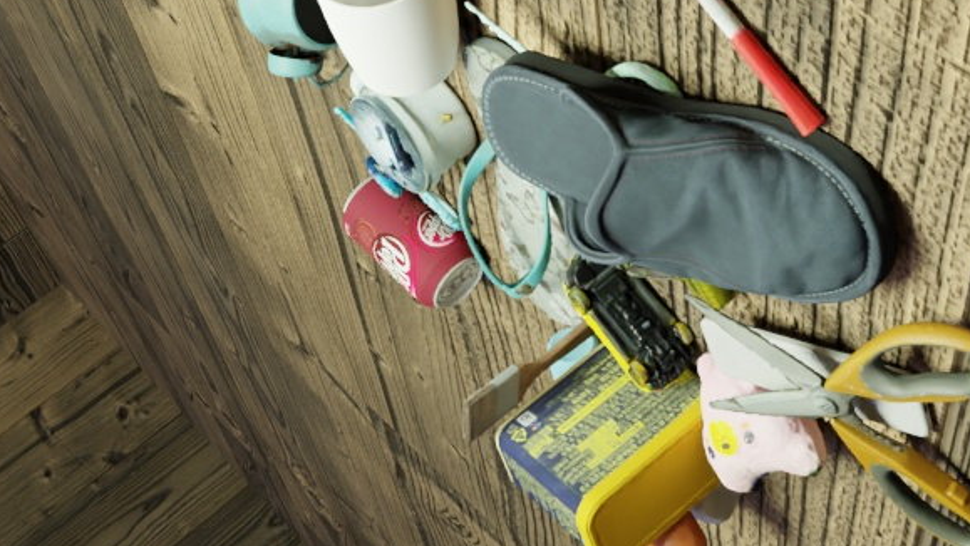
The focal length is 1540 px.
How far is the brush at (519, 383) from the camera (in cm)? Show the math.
Opposite edges: (464, 426), (587, 325)
True span across the view ≈ 10.7 cm
Span in pixels = √((587 - 464)² + (426 - 325)²) = 159 px
Distance from the camera = focal length × true span / span in pixels = 1540 × 10.7 / 159 = 103.6 cm
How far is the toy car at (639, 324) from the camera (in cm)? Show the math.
Opposite edges: (576, 257), (677, 379)
True span across the view ≈ 10.3 cm
Span in pixels = √((677 - 576)² + (379 - 257)²) = 158 px
Distance from the camera = focal length × true span / span in pixels = 1540 × 10.3 / 158 = 100.4 cm
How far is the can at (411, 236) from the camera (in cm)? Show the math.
Opposite edges: (354, 189), (468, 296)
True span across the view ≈ 12.4 cm
Span in pixels = √((468 - 354)² + (296 - 189)²) = 156 px
Distance from the camera = focal length × true span / span in pixels = 1540 × 12.4 / 156 = 122.4 cm
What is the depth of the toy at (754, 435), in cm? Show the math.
Opposite edges: (696, 370), (826, 453)
True span across the view ≈ 9.5 cm
Span in pixels = √((826 - 696)² + (453 - 370)²) = 154 px
Distance from the camera = focal length × true span / span in pixels = 1540 × 9.5 / 154 = 95.0 cm
